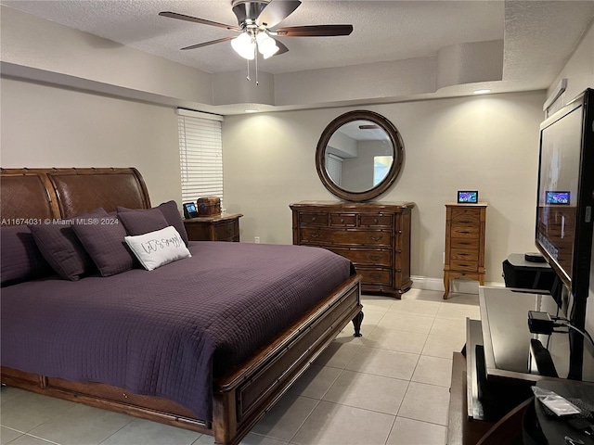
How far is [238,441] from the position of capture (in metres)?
1.91

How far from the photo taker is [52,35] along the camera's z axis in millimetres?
3215

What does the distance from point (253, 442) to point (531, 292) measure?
5.99 ft

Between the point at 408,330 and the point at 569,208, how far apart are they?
2259 mm

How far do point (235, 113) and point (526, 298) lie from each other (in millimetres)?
4348

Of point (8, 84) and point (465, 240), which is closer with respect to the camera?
point (8, 84)

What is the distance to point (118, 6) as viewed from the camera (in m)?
2.94

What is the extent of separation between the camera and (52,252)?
108 inches

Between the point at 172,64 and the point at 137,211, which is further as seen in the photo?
the point at 172,64

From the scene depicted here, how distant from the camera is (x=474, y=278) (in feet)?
14.6

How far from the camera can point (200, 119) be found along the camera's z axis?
5441 mm

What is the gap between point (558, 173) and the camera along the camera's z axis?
2014 millimetres

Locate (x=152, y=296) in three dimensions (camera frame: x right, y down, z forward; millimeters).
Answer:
(-782, 400, 2270)

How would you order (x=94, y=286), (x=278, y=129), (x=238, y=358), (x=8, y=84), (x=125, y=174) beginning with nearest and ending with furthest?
(x=238, y=358) < (x=94, y=286) < (x=8, y=84) < (x=125, y=174) < (x=278, y=129)

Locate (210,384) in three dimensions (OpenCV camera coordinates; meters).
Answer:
(-0.37, 0.70, 1.80)

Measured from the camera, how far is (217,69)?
4840 mm

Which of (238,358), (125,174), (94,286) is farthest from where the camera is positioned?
(125,174)

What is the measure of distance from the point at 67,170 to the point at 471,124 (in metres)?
4.10

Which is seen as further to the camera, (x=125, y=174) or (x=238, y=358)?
(x=125, y=174)

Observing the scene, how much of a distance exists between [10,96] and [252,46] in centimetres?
197

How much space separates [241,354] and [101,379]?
2.26ft

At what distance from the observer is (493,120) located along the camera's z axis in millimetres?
4551

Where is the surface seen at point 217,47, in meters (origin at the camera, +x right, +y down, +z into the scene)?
(-0.76, -1.67, 4.01)
